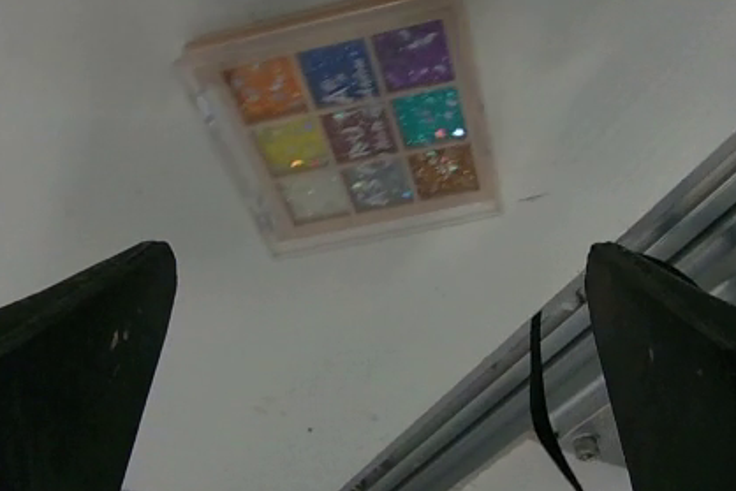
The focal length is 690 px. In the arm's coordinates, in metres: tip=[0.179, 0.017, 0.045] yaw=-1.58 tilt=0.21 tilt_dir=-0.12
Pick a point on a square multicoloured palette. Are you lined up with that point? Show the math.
Square multicoloured palette: pixel (342, 108)
Spot straight below the gripper: (379, 126)
Offset right in the image ~ -0.009 m
Offset up in the image ~ 0.006 m
Image right, in the arm's axes = (cos(yaw), sin(yaw)) = (cos(-1.58), sin(-1.58)) = (-0.009, -1.000)
Image up, in the arm's axes = (-sin(yaw), cos(yaw)) = (1.000, -0.009)
Move = offset right * image right + offset up * image up = -0.009 * (-0.009, -1.000) + 0.006 * (1.000, -0.009) = (0.006, 0.009) m
Goal = tip + move = (0.179, 0.017) + (0.006, 0.009) = (0.185, 0.026) m
Distance to move = sqrt(0.006**2 + 0.009**2) = 0.011 m
Lined up (within 0.02 m)? 0.011 < 0.02, so yes
